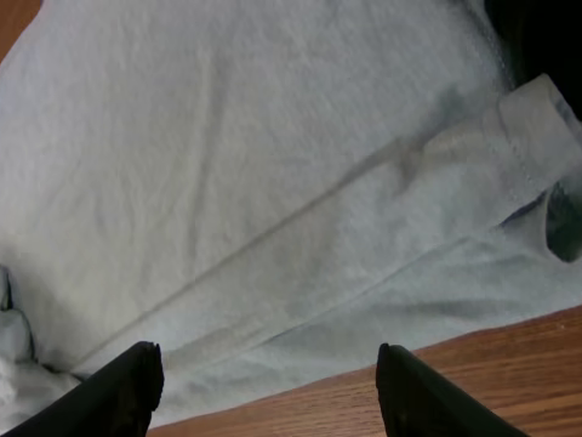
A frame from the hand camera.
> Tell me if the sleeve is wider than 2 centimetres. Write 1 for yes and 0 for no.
1
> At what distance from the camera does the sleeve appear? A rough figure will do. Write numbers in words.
twelve centimetres
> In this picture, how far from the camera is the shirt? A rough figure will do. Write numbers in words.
twenty-three centimetres
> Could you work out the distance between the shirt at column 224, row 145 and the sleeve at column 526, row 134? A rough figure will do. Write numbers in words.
fifteen centimetres
